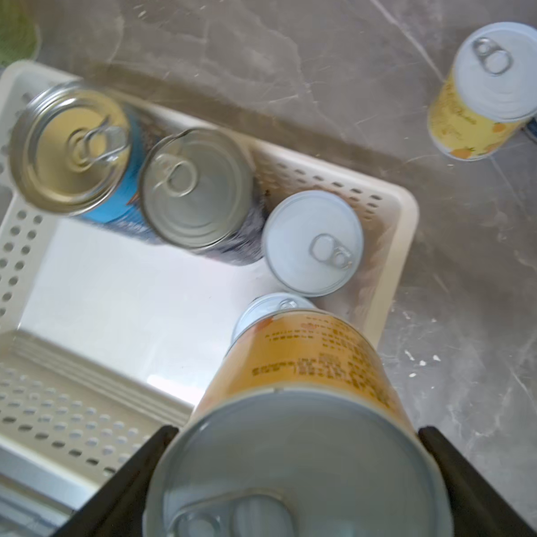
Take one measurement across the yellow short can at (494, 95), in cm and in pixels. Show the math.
Real span ≈ 7.3 cm
Edge pixels: (456, 52), (521, 126)
Apparent span = √((521 − 456)² + (126 − 52)²) = 98 px
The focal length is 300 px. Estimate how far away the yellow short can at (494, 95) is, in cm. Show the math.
Distance = focal length × real span ÷ apparent span = 300 × 7.3 ÷ 98 = 22.3 cm
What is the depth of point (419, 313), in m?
0.278
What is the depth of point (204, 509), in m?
0.068
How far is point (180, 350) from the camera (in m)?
0.292
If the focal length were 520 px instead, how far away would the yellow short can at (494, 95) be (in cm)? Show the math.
Distance = focal length × real span ÷ apparent span = 520 × 7.3 ÷ 98 = 38.7 cm
